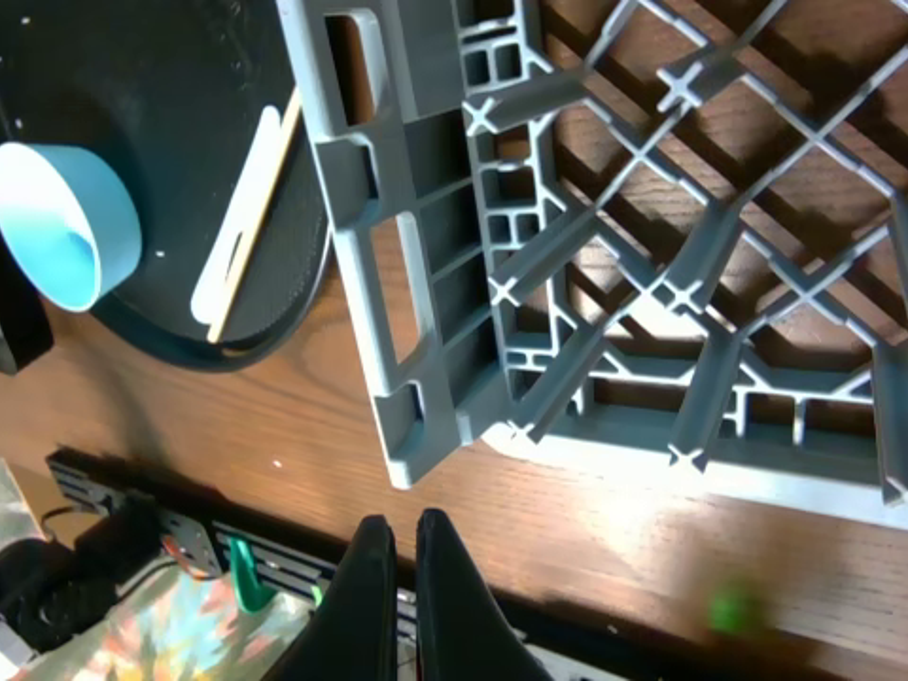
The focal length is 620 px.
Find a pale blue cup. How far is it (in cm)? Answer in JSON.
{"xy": [65, 233], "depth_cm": 46.9}
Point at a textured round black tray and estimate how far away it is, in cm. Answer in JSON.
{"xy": [133, 78], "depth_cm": 37.5}
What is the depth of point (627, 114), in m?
0.24
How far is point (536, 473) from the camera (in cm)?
34.4
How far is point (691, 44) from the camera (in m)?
0.21
